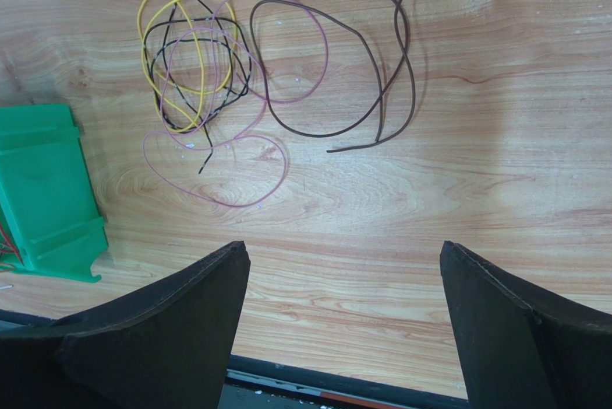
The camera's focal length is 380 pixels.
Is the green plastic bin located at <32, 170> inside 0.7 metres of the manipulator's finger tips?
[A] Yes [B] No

[A]

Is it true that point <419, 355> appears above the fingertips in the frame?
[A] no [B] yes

[A]

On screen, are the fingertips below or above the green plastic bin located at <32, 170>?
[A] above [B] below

[B]

